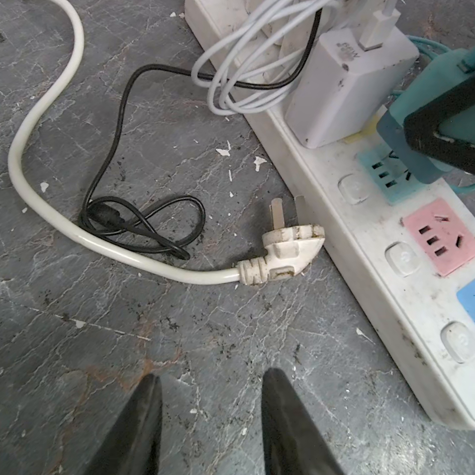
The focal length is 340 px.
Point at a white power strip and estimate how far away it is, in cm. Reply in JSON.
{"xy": [466, 385], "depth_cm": 15.5}
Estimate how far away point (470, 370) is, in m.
0.158
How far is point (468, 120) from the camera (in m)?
0.137
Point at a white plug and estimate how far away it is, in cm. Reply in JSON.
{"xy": [292, 245], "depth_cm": 17.7}
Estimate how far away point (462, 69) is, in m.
0.139
